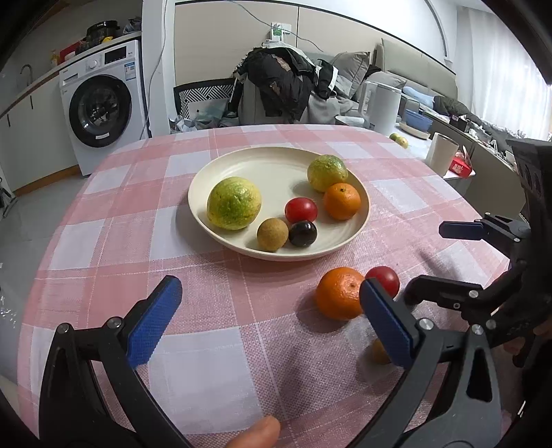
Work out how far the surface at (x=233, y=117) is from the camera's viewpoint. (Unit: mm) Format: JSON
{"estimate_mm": 1538}
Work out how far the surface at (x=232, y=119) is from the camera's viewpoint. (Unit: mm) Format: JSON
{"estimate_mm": 1524}
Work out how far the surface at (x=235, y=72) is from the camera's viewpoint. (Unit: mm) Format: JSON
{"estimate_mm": 948}
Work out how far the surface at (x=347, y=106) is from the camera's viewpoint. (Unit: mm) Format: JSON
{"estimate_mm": 1151}
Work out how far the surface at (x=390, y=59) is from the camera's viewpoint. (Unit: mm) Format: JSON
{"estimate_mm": 1419}
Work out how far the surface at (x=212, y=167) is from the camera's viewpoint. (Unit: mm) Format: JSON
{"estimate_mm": 249}
